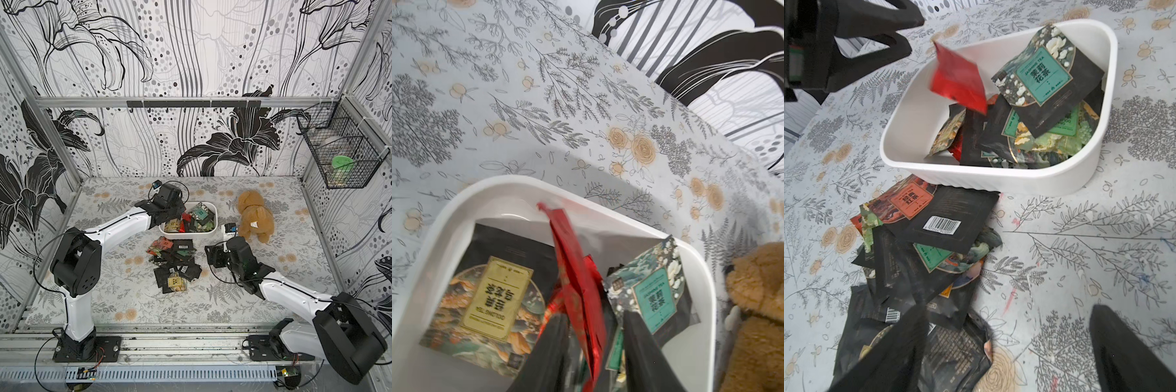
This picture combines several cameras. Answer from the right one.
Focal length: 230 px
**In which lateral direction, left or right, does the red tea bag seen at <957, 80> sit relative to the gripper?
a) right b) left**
b) left

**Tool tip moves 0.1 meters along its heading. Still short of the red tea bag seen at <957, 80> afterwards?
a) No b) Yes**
b) Yes

